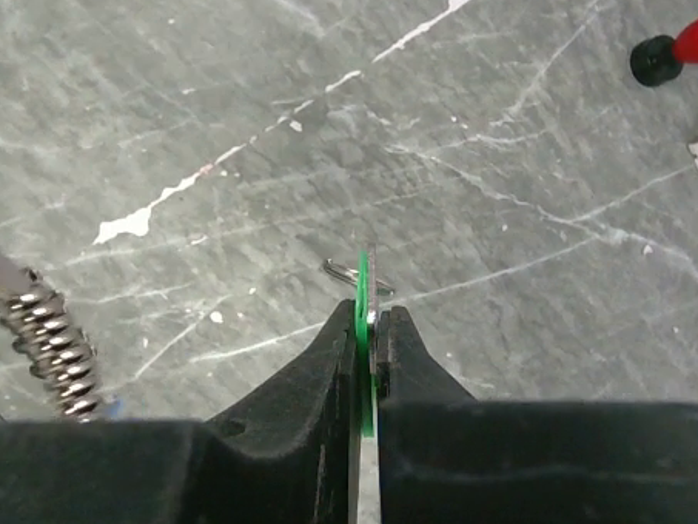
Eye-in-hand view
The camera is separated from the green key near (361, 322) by 5 in.
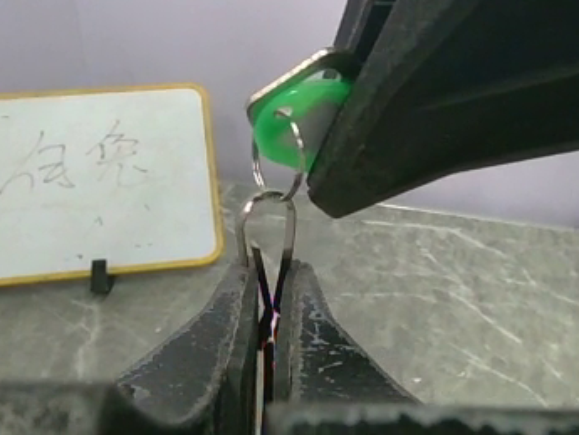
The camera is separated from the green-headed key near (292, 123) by 5 in.
